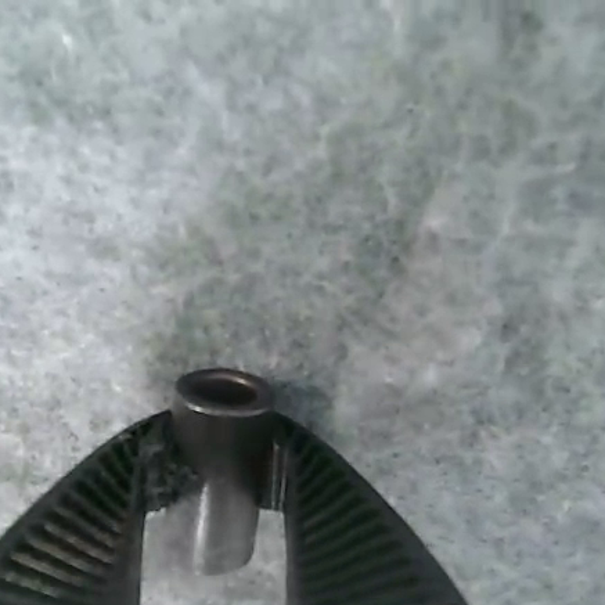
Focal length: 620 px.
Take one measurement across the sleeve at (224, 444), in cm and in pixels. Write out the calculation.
Physical span ~ 3.9 cm
Opposite edges: (224, 370), (224, 572)
Span in pixels = 572 - 370 = 202 px
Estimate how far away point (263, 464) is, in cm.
11.4
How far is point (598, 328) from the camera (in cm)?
11.5
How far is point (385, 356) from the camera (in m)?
0.12
